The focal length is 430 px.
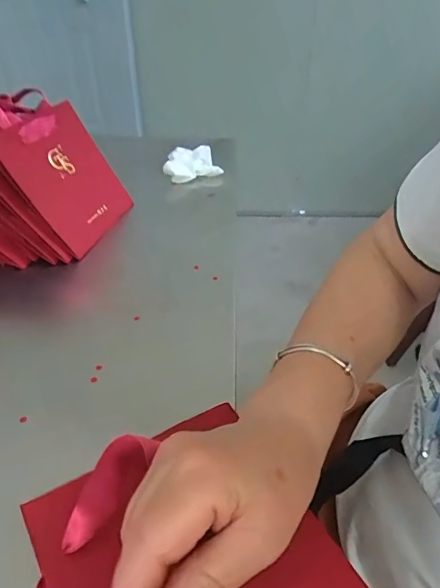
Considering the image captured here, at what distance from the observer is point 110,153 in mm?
648

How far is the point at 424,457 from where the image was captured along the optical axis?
283 mm

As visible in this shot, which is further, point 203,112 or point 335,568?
point 203,112

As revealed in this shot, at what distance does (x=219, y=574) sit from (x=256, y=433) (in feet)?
0.212

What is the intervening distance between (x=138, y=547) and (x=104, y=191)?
418 mm

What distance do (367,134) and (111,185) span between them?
1.397 ft

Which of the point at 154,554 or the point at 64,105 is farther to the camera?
the point at 64,105

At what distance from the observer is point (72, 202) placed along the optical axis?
47.4cm

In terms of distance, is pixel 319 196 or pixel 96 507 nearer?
pixel 96 507

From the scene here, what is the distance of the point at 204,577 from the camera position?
18.4 cm

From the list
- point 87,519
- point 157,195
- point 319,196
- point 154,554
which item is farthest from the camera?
point 319,196

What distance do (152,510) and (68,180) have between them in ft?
1.303

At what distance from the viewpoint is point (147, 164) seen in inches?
26.42

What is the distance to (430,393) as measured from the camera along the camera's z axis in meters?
0.301

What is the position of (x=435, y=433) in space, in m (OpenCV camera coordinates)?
(0.144, 0.092, 0.286)

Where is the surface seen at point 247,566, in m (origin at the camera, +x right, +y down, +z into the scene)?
(0.012, 0.120, 0.190)

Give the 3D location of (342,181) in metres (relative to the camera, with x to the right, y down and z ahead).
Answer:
(0.214, -0.196, 0.750)

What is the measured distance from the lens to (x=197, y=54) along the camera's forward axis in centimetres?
46.1

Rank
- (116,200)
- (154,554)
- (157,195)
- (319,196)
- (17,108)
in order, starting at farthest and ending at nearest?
(319,196), (157,195), (116,200), (17,108), (154,554)

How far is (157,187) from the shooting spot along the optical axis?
24.51 inches

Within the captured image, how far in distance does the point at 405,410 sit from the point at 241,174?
42.0cm

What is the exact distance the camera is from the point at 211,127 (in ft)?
2.208

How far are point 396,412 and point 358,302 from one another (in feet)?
0.441
